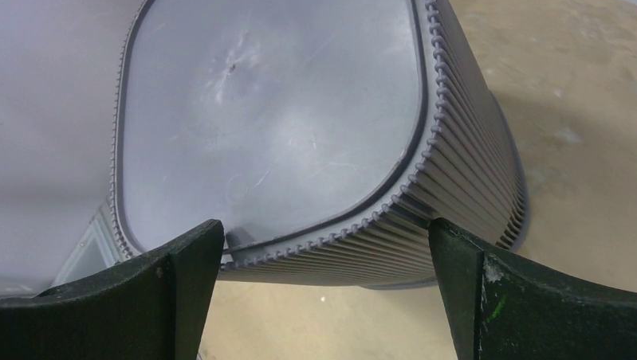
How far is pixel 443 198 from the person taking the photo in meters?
0.140

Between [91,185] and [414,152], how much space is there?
0.790 m

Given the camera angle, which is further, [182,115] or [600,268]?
[600,268]

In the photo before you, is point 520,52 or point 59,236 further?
point 59,236

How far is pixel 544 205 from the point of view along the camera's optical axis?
340 millimetres

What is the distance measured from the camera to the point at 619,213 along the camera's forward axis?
1.007ft

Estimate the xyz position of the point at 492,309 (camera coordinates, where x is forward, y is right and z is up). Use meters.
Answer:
(0.090, 0.047, -0.035)

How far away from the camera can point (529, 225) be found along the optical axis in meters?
0.342

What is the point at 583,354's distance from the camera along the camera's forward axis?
0.059m

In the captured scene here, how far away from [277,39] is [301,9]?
0.017m

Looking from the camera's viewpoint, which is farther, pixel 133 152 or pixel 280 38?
pixel 133 152

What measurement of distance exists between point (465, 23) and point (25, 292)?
1.027 meters

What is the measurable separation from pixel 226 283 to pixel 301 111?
46.1 cm

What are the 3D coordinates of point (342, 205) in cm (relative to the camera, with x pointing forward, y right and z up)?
(12.6, 0.9, -0.9)

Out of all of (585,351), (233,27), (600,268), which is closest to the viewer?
(585,351)

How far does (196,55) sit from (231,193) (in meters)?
0.093

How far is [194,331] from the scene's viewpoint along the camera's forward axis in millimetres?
116

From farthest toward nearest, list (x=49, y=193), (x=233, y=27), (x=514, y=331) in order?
1. (x=49, y=193)
2. (x=233, y=27)
3. (x=514, y=331)

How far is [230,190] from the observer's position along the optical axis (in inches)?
6.21

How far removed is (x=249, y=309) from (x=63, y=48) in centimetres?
49.9

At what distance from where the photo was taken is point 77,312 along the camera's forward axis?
0.064m

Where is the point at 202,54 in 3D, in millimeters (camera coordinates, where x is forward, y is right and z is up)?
(196, -65, 71)

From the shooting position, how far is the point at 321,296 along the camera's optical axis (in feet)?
1.484
